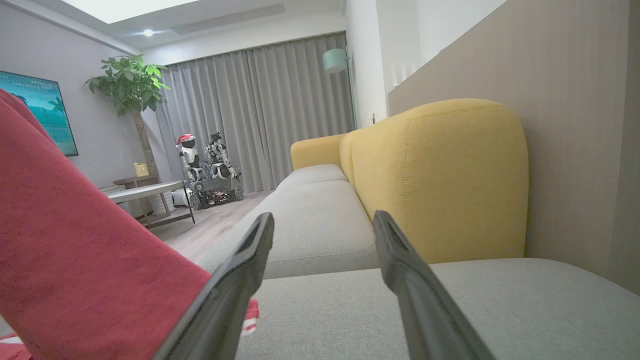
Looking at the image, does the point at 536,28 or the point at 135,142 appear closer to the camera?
the point at 536,28

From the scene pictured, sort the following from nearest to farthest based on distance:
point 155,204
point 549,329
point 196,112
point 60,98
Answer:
point 549,329 < point 60,98 < point 155,204 < point 196,112

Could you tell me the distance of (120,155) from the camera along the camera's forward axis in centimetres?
294.2

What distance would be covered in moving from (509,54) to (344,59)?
9.304 feet

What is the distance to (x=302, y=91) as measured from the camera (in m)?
3.63

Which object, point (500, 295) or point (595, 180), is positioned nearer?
point (500, 295)

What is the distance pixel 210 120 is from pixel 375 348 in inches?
162.96

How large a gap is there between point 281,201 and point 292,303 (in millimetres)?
843

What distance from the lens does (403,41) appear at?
5.522 feet

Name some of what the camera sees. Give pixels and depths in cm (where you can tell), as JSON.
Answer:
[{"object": "low table", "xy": [150, 192], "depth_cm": 200.5}, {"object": "garment", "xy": [75, 240]}, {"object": "potted plant", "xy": [130, 90], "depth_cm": 291.3}]

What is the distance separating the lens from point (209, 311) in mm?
65

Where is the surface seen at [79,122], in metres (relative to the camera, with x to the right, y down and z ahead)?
(-2.518, -0.815, 2.479)

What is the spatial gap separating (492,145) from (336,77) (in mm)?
3477

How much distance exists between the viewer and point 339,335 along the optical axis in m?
0.31

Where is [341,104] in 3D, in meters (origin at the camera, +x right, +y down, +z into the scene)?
(0.315, -1.415, 3.636)

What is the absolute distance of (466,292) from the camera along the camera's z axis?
0.36 m

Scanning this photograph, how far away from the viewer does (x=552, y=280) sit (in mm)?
370

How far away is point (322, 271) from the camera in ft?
2.11
